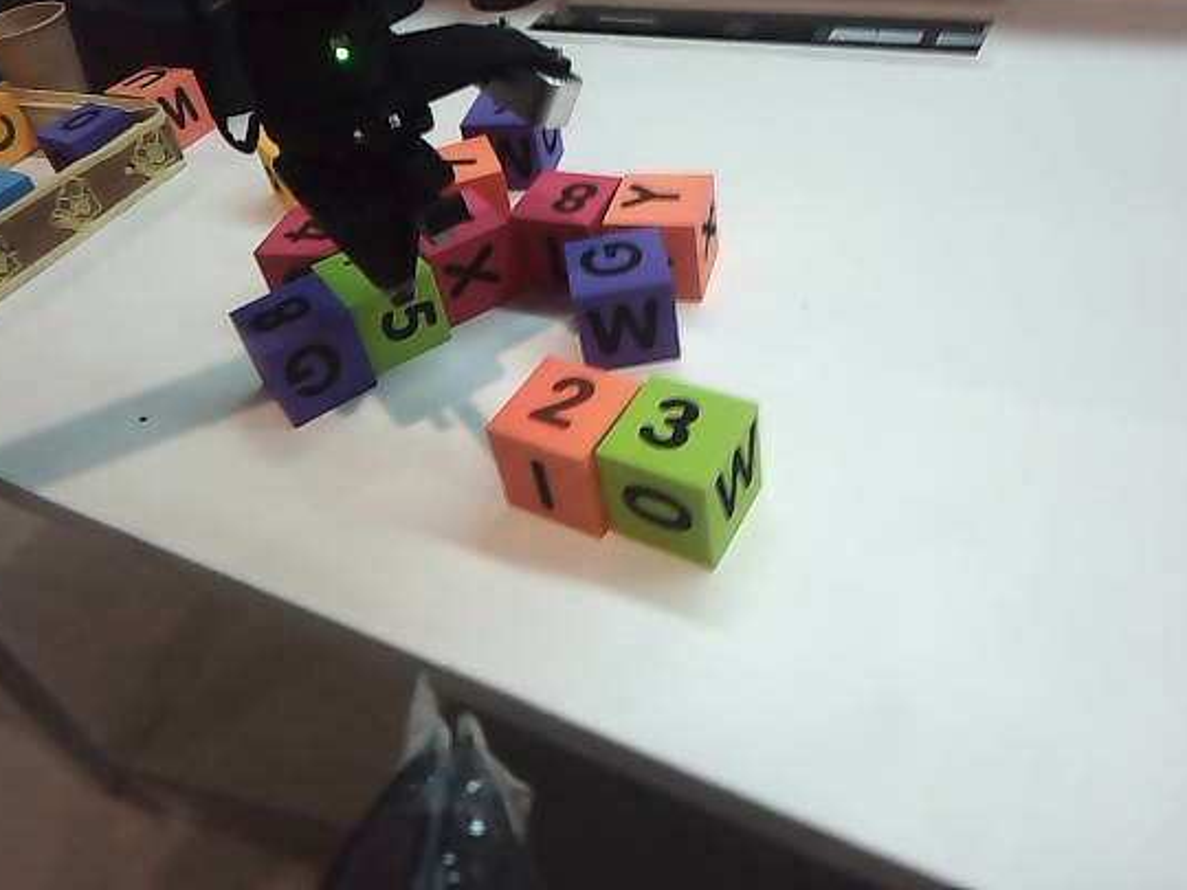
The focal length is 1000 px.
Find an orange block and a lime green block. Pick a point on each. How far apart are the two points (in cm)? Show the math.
Orange block: pixel (546, 434), depth ≈ 41.4 cm
Lime green block: pixel (678, 460), depth ≈ 39.1 cm
Difference in the image plane ≈ 5.2 cm
Depth difference = 41.4 − 39.1 = 2.3 cm
Total distance = √(difference in the image plane² + depth difference²) = √(5.2² + 2.3²) = 5.7 cm
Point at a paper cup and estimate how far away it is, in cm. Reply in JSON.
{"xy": [29, 42], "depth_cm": 82.1}
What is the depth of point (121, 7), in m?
0.830
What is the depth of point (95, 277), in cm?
67.8
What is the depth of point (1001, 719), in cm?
34.3
